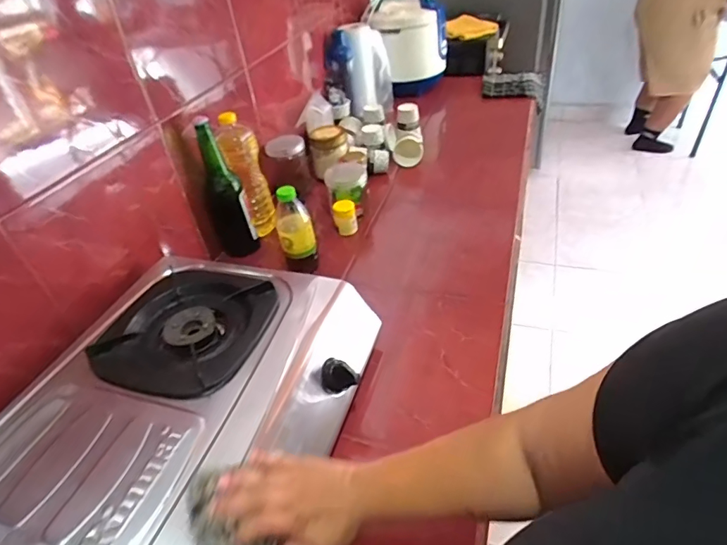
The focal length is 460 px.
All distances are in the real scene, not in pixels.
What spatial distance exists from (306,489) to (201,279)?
15.11 inches

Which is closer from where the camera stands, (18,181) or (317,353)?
(317,353)

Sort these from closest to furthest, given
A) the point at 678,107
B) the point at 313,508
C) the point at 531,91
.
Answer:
1. the point at 313,508
2. the point at 531,91
3. the point at 678,107

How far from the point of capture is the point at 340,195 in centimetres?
100.5

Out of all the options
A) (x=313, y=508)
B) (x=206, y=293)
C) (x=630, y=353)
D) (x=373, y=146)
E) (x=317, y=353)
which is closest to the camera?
(x=630, y=353)

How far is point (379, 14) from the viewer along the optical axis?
1543 mm

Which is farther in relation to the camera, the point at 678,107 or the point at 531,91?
the point at 678,107

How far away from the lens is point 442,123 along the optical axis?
1.76 metres

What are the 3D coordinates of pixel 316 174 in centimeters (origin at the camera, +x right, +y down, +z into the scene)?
(-12.6, -26.4, 124.0)

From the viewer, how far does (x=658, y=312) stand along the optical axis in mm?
2207

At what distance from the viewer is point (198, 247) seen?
92.7 cm

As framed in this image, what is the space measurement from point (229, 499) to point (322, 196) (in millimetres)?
899

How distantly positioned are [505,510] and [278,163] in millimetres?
994

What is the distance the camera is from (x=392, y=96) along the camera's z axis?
1.66 meters

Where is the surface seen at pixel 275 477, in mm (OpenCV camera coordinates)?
(-88, 204, 459)

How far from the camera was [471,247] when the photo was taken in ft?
3.26

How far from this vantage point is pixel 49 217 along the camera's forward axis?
61.8cm

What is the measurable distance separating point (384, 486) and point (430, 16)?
1.45 m

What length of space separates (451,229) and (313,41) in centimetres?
72.4

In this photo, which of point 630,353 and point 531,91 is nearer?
point 630,353

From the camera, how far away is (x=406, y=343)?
75.8 cm

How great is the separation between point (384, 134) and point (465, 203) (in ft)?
0.96

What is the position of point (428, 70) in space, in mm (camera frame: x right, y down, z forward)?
(237, -733, 1675)
